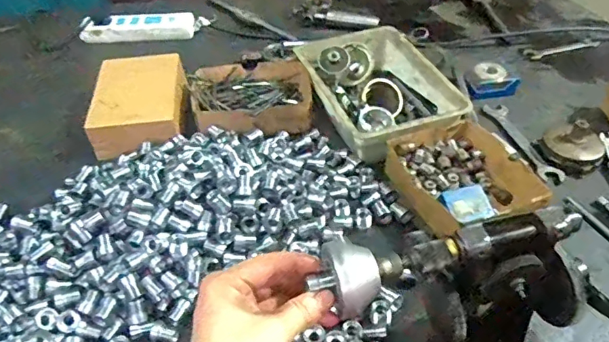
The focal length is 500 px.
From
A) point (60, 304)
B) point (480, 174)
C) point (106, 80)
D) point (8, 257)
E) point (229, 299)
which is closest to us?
point (229, 299)

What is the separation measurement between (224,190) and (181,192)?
1.83 inches

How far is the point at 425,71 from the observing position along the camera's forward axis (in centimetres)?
74.5

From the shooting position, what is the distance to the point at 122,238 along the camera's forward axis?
0.531 metres

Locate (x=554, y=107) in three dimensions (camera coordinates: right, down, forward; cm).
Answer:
(39.9, -10.1, 80.3)

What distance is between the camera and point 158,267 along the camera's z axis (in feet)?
1.668

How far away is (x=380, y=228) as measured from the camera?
1.961ft

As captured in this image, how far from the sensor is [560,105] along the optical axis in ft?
2.655

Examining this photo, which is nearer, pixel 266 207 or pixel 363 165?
pixel 266 207

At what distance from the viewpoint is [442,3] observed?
1.005 m

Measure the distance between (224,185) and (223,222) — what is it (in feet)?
0.138

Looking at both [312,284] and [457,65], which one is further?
[457,65]

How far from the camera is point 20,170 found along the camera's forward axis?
709mm

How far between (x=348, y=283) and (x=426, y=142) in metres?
0.375

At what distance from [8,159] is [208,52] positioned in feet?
1.309

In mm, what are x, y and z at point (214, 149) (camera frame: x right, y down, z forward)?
(-120, -29, 675)

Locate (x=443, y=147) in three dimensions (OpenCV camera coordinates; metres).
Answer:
(0.185, -0.031, 0.668)

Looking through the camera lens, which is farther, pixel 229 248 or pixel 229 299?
pixel 229 248

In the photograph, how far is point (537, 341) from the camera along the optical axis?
49.1 centimetres

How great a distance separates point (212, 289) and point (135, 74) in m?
0.505

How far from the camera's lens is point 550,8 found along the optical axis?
1109 mm

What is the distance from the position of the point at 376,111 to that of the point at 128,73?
364 millimetres

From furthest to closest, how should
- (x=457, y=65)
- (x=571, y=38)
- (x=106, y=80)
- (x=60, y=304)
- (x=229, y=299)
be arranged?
(x=571, y=38)
(x=457, y=65)
(x=106, y=80)
(x=60, y=304)
(x=229, y=299)
